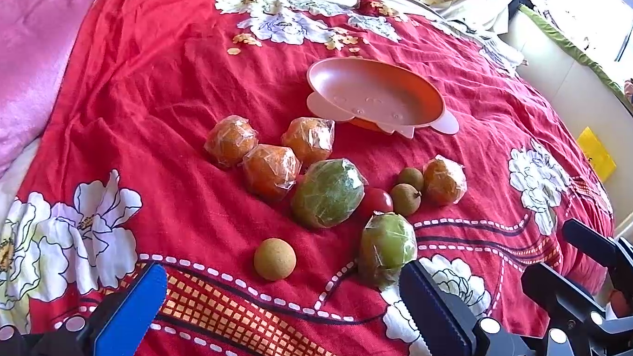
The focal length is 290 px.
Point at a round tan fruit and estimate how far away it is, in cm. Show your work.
Location: (274, 258)
Edge pixels: (256, 248), (292, 271)
Span in pixels = √((292 − 256)² + (271 − 248)²) = 43 px
Physical span ≈ 2.6 cm
Distance = focal length × physical span ÷ span in pixels = 290 × 2.6 ÷ 43 = 17.5 cm
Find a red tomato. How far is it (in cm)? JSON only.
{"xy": [377, 200], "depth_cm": 20.9}
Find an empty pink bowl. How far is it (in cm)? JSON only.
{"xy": [375, 94], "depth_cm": 31.1}
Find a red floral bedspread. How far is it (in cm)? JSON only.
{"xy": [189, 75], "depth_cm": 29.2}
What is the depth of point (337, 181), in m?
0.191
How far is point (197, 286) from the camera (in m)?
0.157
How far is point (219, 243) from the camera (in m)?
0.178
